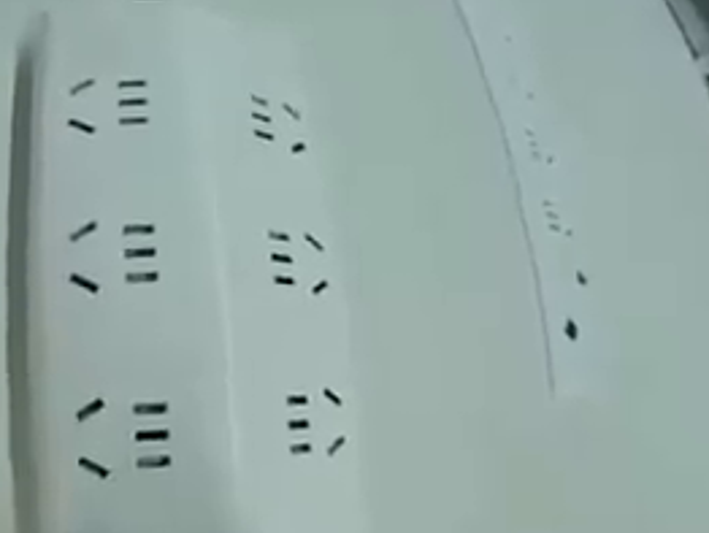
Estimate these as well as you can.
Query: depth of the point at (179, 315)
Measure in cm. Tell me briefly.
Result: Depth: 13 cm.
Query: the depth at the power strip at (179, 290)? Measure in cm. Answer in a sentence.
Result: The depth is 14 cm.
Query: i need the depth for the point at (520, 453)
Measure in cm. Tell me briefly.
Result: About 23 cm.
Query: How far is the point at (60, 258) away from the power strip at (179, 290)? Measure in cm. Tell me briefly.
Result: About 3 cm.
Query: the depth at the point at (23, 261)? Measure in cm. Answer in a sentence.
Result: I'd estimate 15 cm.
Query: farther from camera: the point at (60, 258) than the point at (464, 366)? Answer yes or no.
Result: no
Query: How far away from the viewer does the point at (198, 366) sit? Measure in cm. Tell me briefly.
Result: About 13 cm.
